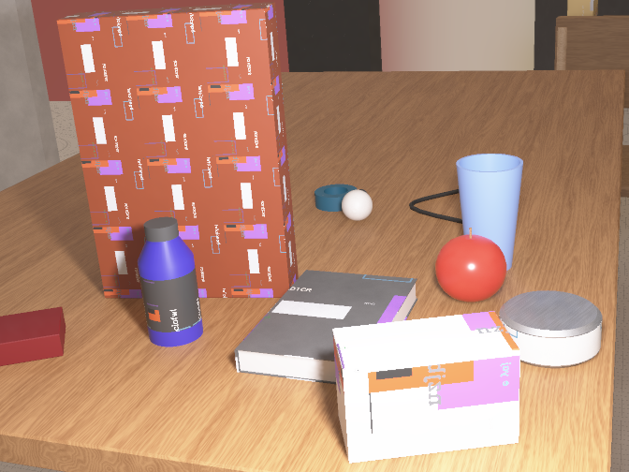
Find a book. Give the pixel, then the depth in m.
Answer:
(313,317), 0.782 m

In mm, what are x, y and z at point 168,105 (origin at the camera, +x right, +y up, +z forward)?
(-139, 124, 822)

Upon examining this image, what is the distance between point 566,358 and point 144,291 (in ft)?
1.22

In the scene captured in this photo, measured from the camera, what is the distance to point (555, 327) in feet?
2.31

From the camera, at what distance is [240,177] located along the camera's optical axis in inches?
33.01

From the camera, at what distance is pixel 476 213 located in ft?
2.87

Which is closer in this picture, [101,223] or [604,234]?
[101,223]

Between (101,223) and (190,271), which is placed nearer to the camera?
(190,271)

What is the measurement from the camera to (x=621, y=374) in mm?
2288

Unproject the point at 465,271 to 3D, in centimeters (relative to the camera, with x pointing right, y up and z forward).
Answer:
(14.1, -3.3, 80.6)

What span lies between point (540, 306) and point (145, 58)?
1.389ft

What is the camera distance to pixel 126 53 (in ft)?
2.66

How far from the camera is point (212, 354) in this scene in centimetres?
77.8

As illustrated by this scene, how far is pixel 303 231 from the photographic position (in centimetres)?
105.3

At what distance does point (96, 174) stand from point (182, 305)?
0.17m

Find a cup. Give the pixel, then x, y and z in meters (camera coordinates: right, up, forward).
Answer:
(490, 198), at (0.176, 0.038, 0.861)

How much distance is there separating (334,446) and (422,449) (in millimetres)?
65

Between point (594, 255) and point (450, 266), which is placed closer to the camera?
point (450, 266)

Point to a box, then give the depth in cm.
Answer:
[427,386], 59.6 cm

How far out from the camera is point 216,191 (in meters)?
0.85
